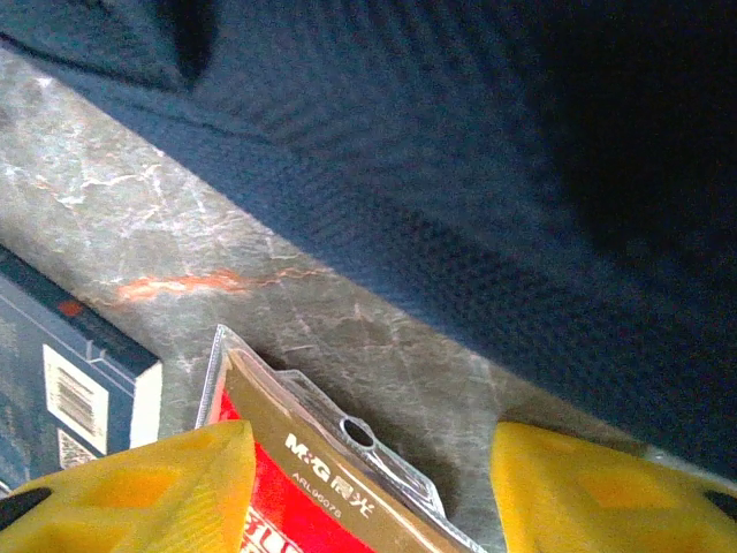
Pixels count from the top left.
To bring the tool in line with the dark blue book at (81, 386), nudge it left.
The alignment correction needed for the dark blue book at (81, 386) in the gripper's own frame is 9.5 cm to the left and 2.4 cm down.
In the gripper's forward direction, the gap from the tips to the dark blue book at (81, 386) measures 4.6 cm.
